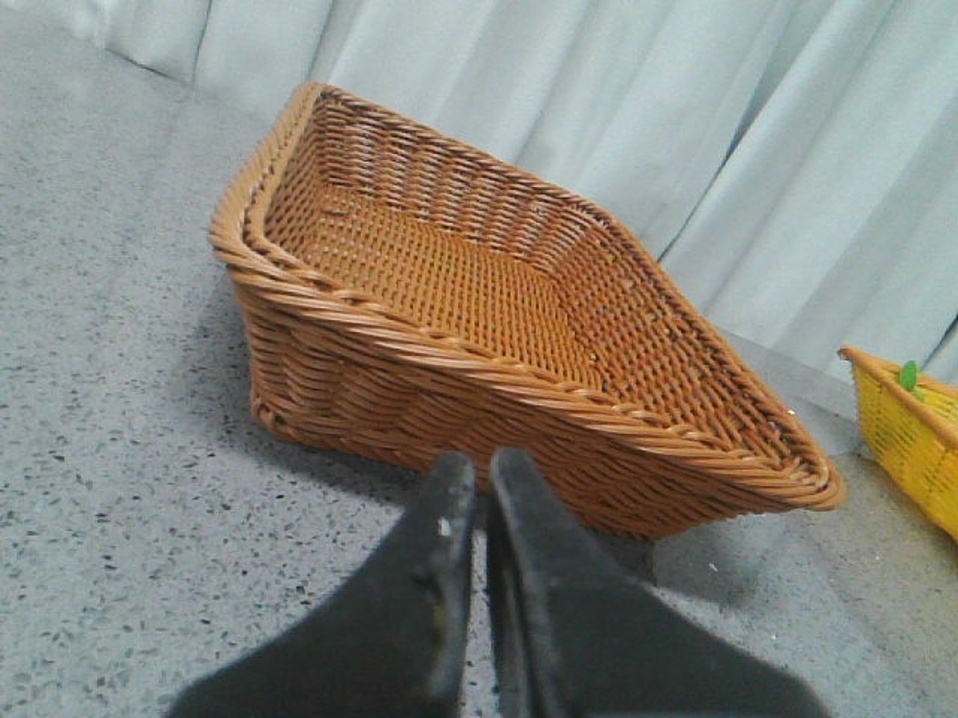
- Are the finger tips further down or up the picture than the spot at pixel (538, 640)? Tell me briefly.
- The finger tips are further up in the picture.
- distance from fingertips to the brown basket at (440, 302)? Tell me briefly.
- 11.1 inches, roughly.
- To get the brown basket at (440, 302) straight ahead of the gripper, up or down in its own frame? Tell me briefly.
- Move the gripper down.
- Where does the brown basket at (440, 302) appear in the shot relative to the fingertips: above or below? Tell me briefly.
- In the shot, the brown basket at (440, 302) is above the fingertips.
